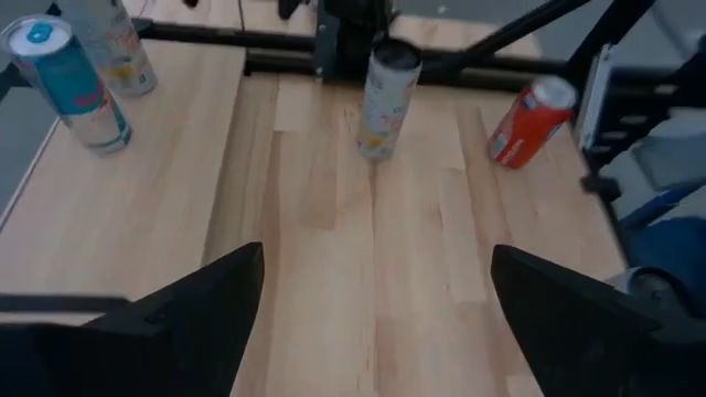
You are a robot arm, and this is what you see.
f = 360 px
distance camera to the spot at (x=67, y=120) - 35.9cm
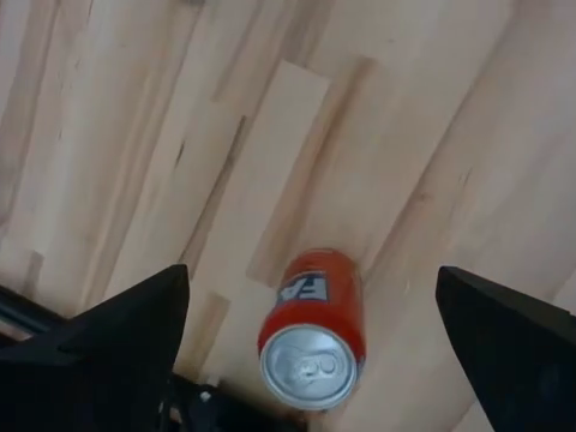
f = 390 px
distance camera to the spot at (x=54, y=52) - 31.5cm
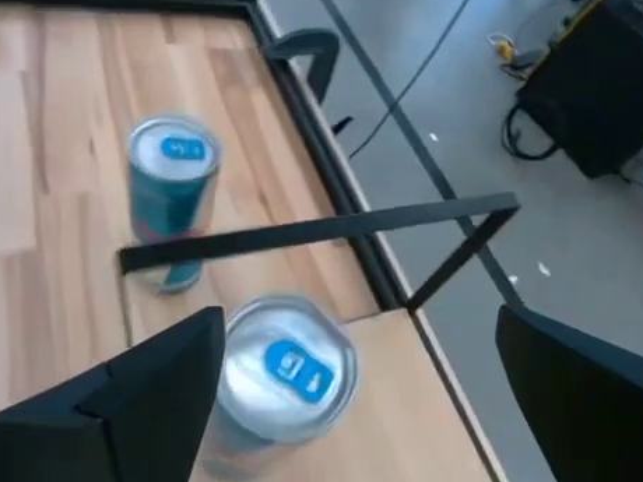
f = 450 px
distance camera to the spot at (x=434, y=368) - 32.9cm
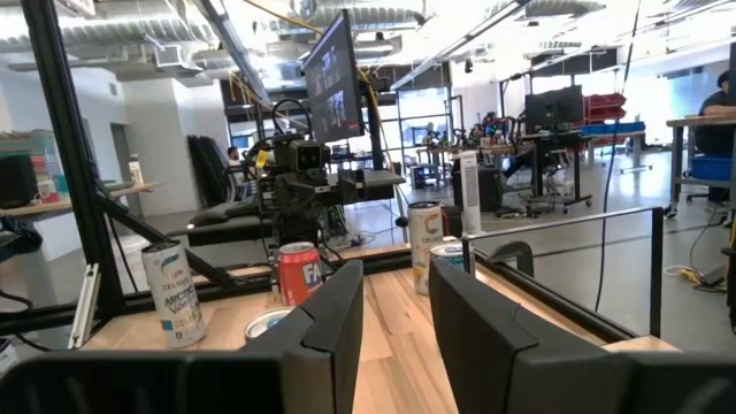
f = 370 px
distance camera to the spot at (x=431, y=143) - 531.1cm
